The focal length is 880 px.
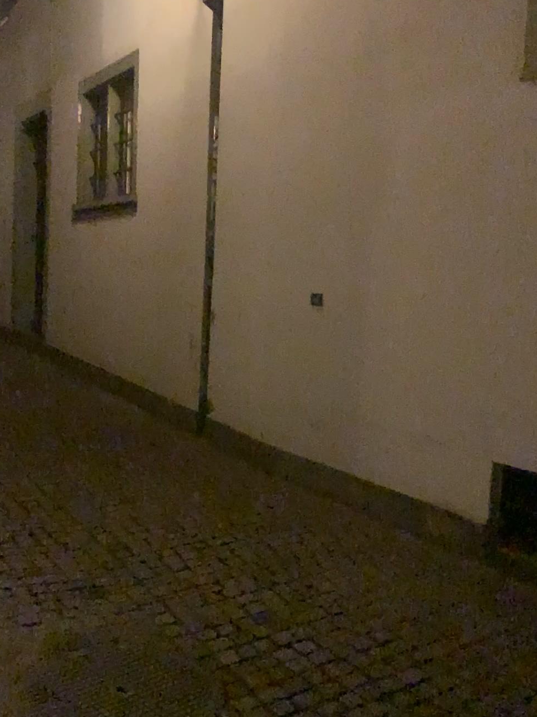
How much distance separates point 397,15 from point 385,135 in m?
0.65

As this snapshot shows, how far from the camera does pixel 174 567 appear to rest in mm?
4326

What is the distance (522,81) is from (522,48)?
0.53 feet

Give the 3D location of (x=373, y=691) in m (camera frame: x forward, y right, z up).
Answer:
(3.22, 0.38, -1.20)

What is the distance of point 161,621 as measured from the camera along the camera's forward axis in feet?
12.3

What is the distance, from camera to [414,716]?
3046 millimetres

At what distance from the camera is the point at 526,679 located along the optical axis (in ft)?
10.6

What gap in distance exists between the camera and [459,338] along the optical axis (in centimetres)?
453

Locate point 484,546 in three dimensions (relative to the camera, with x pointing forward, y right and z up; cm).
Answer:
(444, 109, -94)

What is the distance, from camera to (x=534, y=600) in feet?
12.7

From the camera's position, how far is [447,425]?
4628 millimetres

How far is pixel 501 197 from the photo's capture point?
4.28 metres

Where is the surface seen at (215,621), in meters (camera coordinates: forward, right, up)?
(3.76, -0.22, -1.11)

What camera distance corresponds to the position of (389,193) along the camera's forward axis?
194 inches
